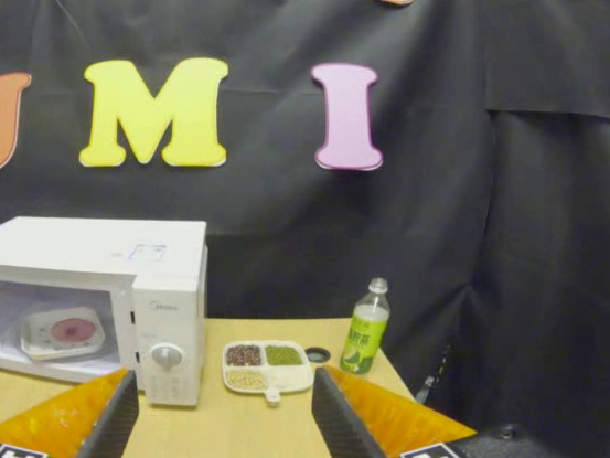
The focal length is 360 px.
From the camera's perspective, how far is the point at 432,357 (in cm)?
109.4

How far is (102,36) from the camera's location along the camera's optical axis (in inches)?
25.51

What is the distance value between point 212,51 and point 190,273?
2.081 feet

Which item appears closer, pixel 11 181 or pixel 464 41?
pixel 11 181

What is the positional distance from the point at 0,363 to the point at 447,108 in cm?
123.9

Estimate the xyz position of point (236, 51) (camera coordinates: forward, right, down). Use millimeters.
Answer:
(749, -138, -492)

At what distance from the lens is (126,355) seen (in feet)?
1.441

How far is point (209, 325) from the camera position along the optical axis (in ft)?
2.440

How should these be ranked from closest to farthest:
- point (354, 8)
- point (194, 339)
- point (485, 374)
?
point (194, 339)
point (354, 8)
point (485, 374)

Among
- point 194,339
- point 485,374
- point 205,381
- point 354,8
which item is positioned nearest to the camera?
point 194,339

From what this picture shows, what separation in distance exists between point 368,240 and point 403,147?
0.946ft

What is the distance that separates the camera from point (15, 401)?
0.354 m

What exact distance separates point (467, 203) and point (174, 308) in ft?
2.861

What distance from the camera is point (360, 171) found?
0.873 meters

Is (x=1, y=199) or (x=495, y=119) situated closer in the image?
(x=1, y=199)

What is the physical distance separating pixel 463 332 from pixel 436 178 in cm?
57.2

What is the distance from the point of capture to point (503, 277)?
90.1 centimetres

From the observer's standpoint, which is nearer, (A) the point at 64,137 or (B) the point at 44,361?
(B) the point at 44,361

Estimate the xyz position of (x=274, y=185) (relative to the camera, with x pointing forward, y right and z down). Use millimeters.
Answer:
(835, -71, -116)

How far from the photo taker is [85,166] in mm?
715

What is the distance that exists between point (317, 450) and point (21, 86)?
105.7 cm

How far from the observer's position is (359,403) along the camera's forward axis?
0.115m

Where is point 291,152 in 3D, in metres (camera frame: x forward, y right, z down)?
(0.828, -0.026, -0.205)
